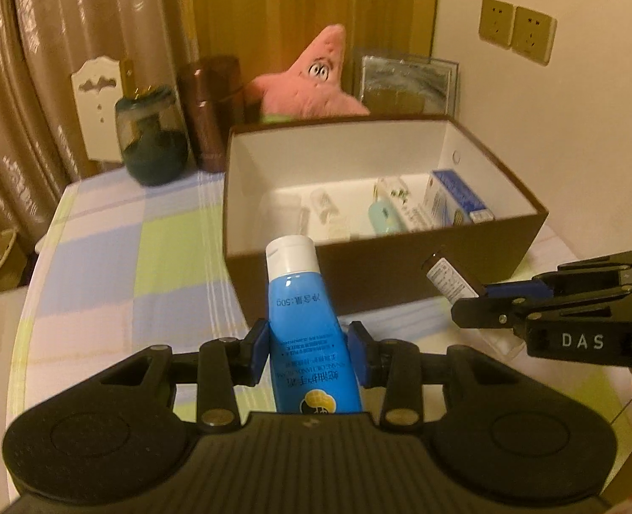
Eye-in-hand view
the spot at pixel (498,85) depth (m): 0.458
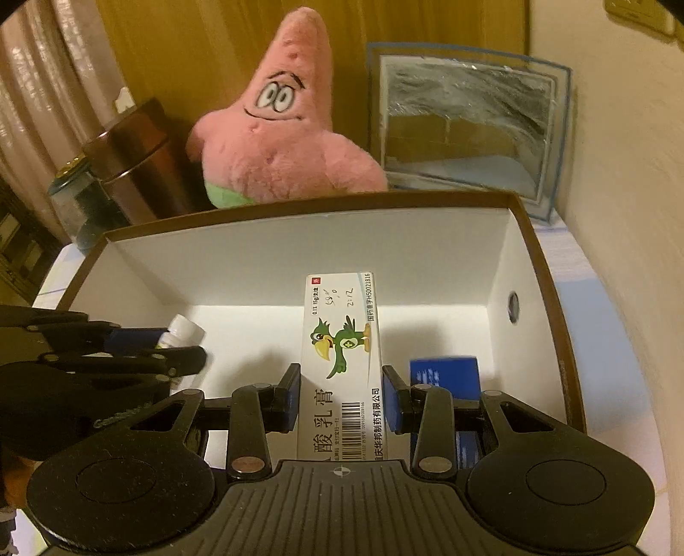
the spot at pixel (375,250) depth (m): 0.222
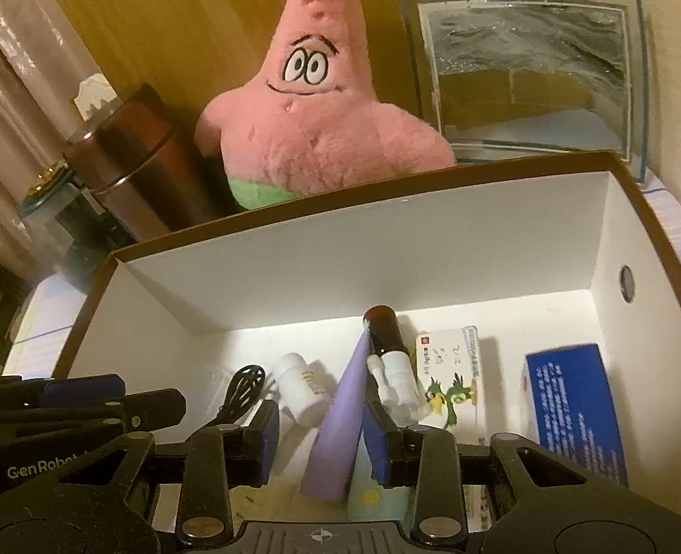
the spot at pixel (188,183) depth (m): 0.365
